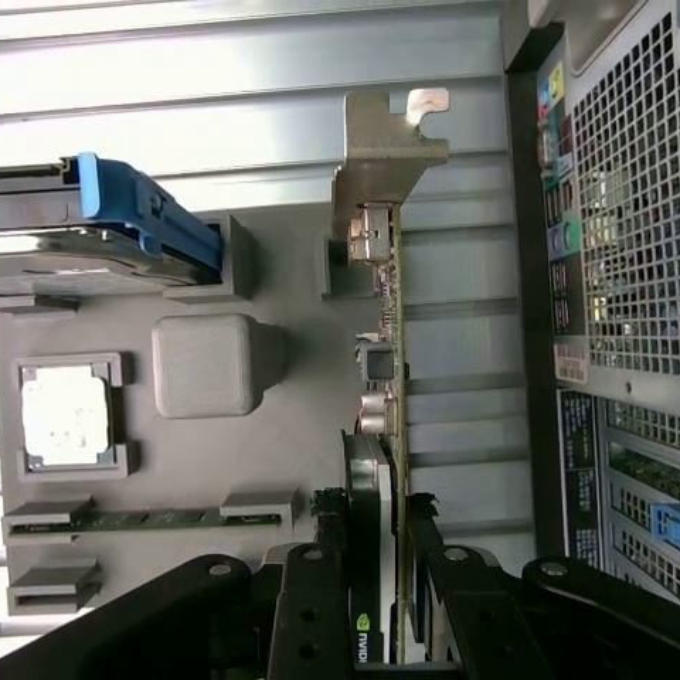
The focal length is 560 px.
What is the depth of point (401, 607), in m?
0.141
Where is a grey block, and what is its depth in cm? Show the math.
Location: (217, 361)
Endpoints: (216, 315), (221, 416)
Span in the image = sqrt((221 - 216)^2 + (416 - 315)^2) = 101 px
Actual span ≈ 2.8 cm
Distance = focal length * actual span / span in the image = 560 * 2.8 / 101 = 15.5 cm
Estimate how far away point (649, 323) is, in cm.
19.1
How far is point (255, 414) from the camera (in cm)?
29.8
